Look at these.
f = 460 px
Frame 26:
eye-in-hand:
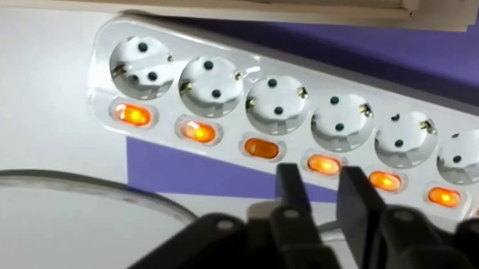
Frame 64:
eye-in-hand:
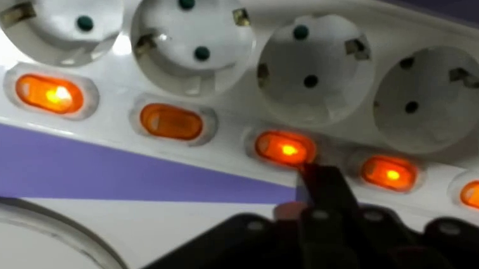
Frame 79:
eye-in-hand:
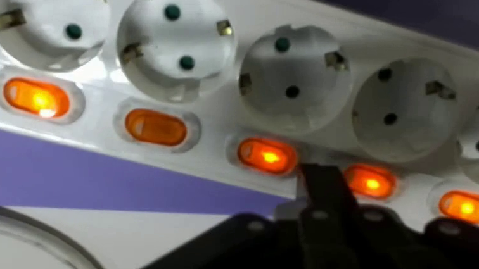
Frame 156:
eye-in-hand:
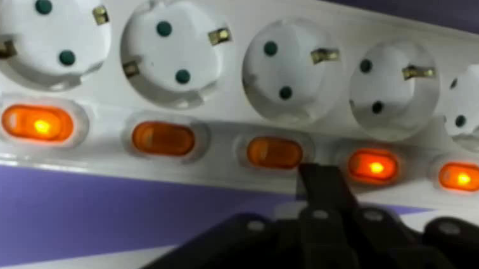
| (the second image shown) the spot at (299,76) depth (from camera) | 17.6 cm. |
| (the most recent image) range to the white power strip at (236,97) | 16.8 cm. |
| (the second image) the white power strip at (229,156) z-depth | 17.2 cm. |
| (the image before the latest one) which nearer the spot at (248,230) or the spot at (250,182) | The spot at (248,230). |
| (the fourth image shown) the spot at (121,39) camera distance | 15.5 cm. |
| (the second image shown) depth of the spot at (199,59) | 17.3 cm. |
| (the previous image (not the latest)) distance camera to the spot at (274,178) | 17.9 cm. |
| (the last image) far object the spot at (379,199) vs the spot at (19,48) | The spot at (379,199). |
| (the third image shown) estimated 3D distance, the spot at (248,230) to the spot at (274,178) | 6.3 cm. |
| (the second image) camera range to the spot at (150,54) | 16.1 cm. |
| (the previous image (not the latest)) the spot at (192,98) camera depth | 16.5 cm. |
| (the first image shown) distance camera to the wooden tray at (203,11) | 27.6 cm. |
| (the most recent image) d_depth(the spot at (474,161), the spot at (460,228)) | 7.7 cm. |
